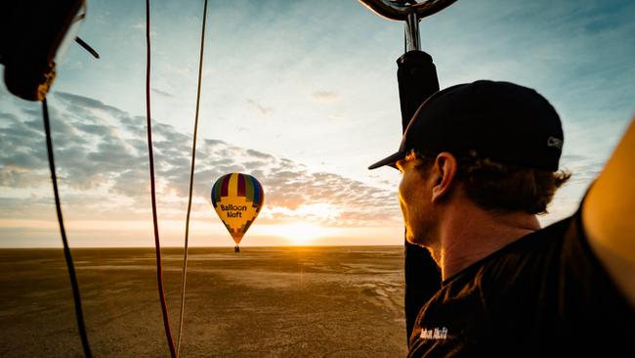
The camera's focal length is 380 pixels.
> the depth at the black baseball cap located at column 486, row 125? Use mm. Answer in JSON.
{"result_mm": 510}
